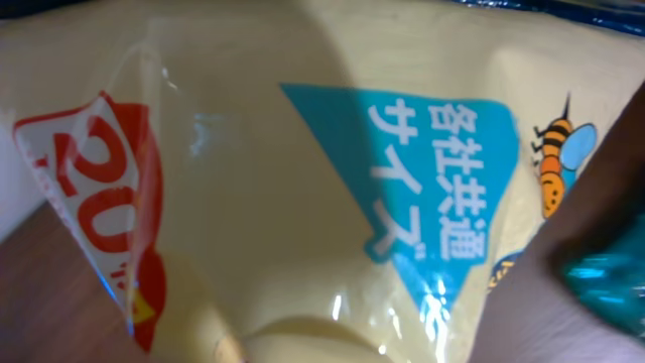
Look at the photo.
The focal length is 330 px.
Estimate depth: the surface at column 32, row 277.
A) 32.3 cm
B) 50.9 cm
A) 32.3 cm
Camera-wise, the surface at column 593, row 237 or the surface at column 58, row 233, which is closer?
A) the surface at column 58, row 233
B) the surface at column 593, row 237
B) the surface at column 593, row 237
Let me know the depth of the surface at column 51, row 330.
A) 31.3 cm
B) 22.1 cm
A) 31.3 cm
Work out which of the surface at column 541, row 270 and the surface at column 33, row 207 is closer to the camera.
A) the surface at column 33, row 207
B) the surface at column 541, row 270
B) the surface at column 541, row 270
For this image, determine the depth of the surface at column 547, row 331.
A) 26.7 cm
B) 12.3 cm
A) 26.7 cm
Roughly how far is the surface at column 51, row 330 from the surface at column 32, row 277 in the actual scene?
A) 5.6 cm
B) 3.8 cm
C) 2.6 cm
A) 5.6 cm
